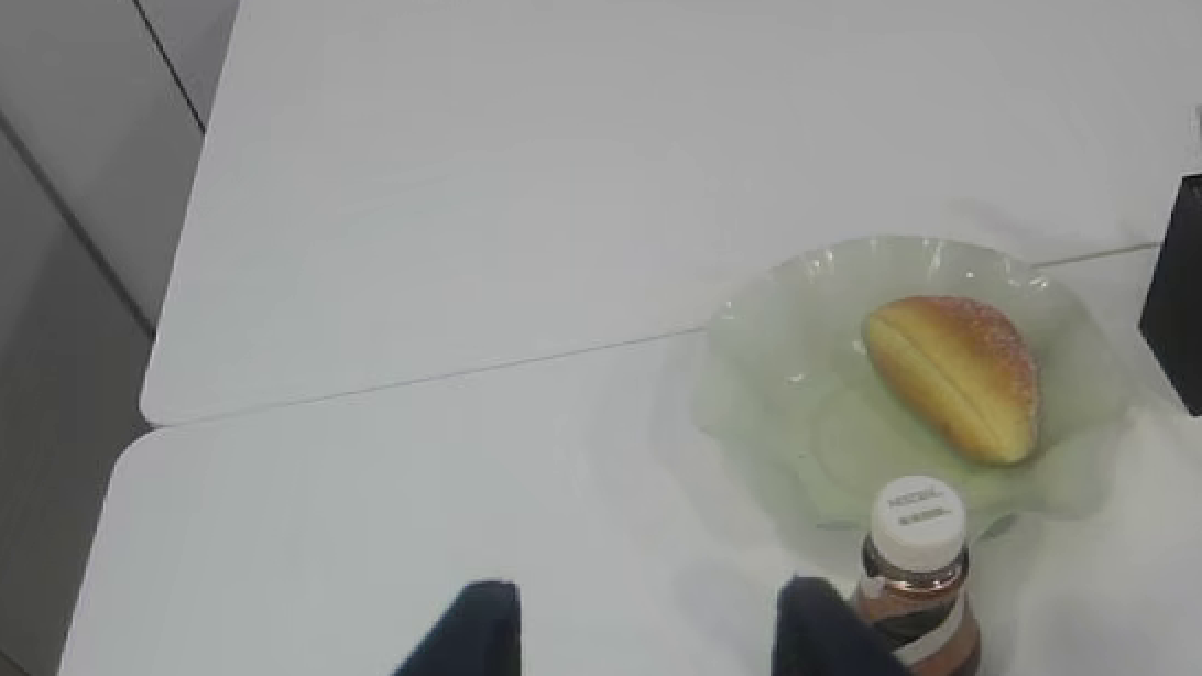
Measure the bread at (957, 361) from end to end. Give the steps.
Actual size ≈ 10.3 cm
Edges: (897, 302), (1036, 440)
Apparent size = √((1036 - 897)² + (440 - 302)²) = 196 px
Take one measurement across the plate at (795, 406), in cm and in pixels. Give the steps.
Actual size ≈ 21.5 cm
Edges: (701, 375), (1130, 394)
Apparent size = √((1130 - 701)² + (394 - 375)²) = 429 px
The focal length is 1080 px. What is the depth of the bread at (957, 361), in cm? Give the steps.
Depth = focal length · actual size / apparent size = 1080 · 10.3 / 196 = 56.8 cm
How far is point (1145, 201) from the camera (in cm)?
69.7
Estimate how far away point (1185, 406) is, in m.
0.585
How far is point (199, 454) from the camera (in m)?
0.670
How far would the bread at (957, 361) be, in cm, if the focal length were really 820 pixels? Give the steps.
Depth = focal length · actual size / apparent size = 820 · 10.3 / 196 = 43.1 cm
